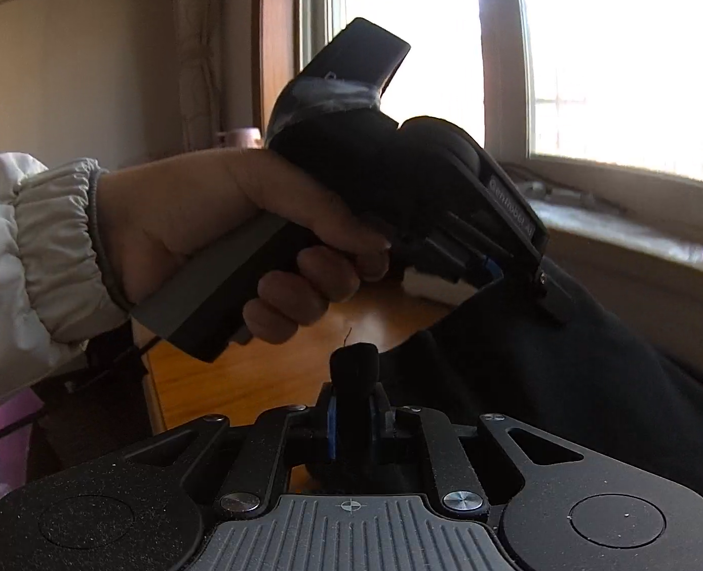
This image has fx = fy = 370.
Prompt: distance camera pixel (487, 426)
Give it in millimetres. Tell me briefly.
Response: Along the camera's viewing axis, pixel (487, 426) is 80 mm out.

Prompt: Checking: how far is pixel (99, 115) from my camera right now (millimetres)? Answer in a sentence.
Response: As far as I can tell, pixel (99, 115) is 1333 mm from the camera.

Prompt: Please compare pixel (245, 193) and pixel (616, 211) and say which is nearer to the camera. Answer in a sentence.
Response: In the comparison between pixel (245, 193) and pixel (616, 211), the closer to the camera is pixel (245, 193).

Prompt: Say the depth of pixel (621, 80). Give it in millimetres. Tell me briefly.
Response: Pixel (621, 80) appears at a camera distance of 350 mm.

Prompt: Range to pixel (257, 485) (millimetres)? Answer in a sentence.
Response: The distance between the camera and pixel (257, 485) comes out to 61 mm.

Prompt: Estimate depth: pixel (615, 64). Give it in millimetres. Tell me briefly.
Response: The camera is separated from pixel (615, 64) by 347 mm.

